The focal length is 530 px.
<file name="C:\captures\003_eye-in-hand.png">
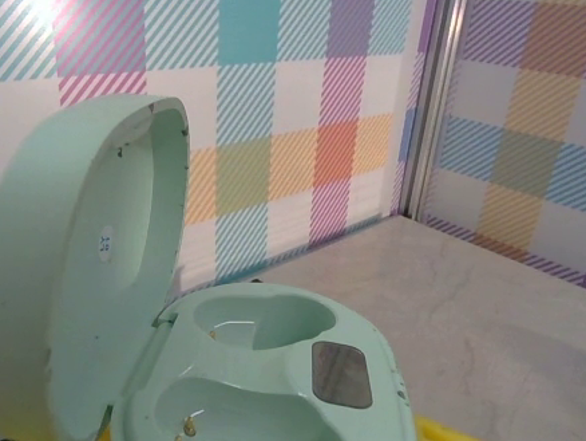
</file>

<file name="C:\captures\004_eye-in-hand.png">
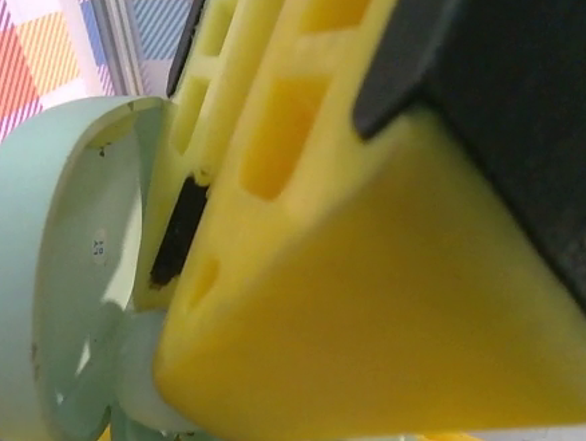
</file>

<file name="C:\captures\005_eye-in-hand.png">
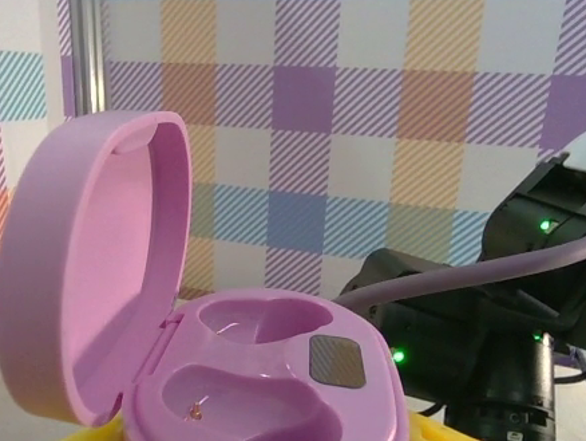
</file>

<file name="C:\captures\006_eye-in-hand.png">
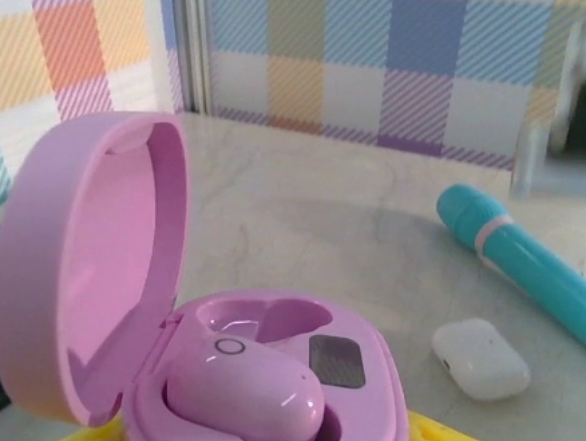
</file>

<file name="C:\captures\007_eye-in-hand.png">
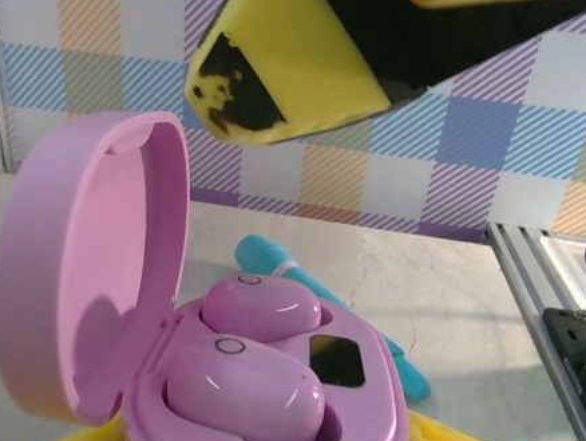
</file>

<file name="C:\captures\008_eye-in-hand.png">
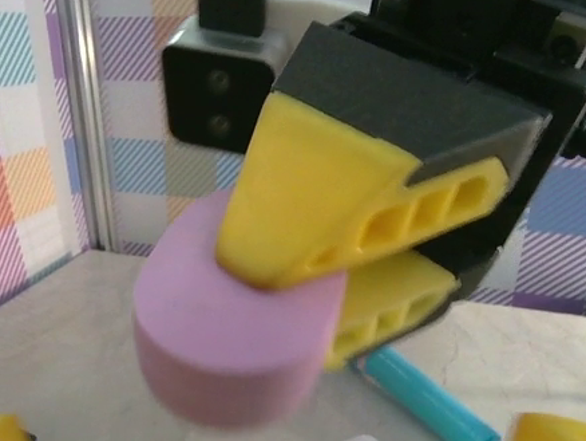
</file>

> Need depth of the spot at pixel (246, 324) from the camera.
0.10 meters
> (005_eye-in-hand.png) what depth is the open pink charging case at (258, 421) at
0.07 meters
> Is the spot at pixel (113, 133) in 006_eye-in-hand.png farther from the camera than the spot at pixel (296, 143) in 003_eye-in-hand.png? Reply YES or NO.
NO
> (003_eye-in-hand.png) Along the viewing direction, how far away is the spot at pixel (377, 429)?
0.07 meters
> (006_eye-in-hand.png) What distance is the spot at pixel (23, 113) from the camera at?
0.57 meters
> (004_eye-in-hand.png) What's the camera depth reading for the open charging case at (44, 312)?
0.05 meters
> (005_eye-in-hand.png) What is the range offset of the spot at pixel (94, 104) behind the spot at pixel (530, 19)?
0.15 meters
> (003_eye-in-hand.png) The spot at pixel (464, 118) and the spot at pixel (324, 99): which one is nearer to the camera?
The spot at pixel (324, 99)
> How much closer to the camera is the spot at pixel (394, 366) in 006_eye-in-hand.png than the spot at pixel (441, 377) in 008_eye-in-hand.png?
0.44 meters
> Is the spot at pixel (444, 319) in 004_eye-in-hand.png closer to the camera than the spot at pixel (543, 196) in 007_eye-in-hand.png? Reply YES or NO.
YES
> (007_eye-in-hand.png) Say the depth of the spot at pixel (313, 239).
0.64 meters
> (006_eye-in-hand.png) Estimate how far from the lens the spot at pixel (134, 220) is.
0.09 meters
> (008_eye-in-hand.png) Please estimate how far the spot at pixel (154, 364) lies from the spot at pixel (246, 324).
0.02 meters
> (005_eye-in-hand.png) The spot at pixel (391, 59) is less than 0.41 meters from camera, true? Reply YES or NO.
NO
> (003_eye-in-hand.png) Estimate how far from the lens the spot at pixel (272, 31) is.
0.61 meters
